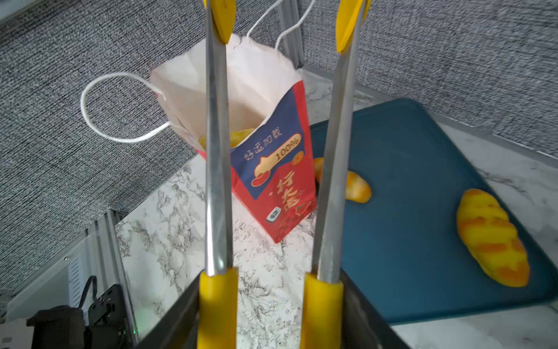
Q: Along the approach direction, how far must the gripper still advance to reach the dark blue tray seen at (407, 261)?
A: I'd say 152mm.
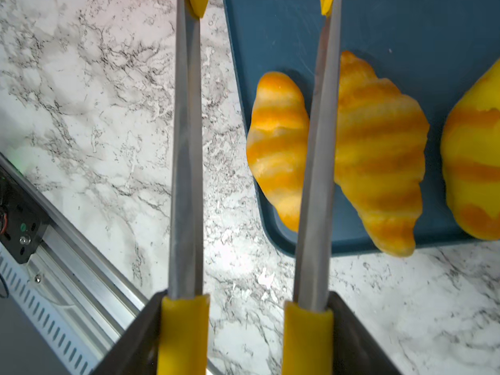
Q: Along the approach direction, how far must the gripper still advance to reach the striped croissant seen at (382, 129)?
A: I'd say 110mm.
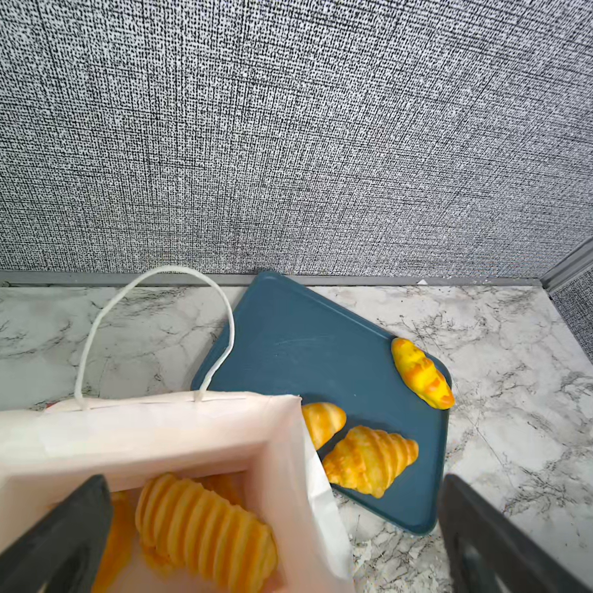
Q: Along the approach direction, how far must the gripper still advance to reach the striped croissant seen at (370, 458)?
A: I'd say 226mm.
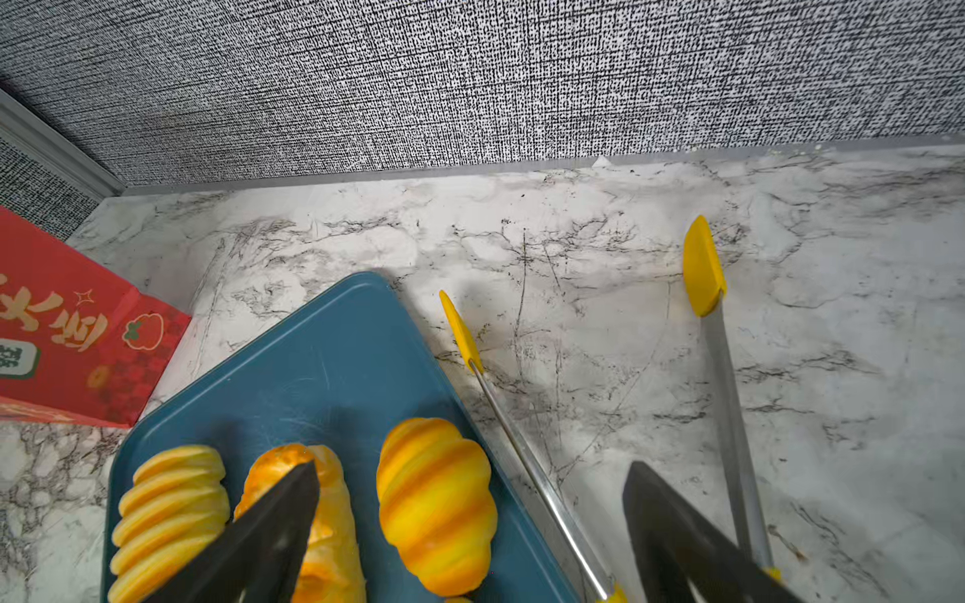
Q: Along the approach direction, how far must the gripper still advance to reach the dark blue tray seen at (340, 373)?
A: I'd say 161mm.
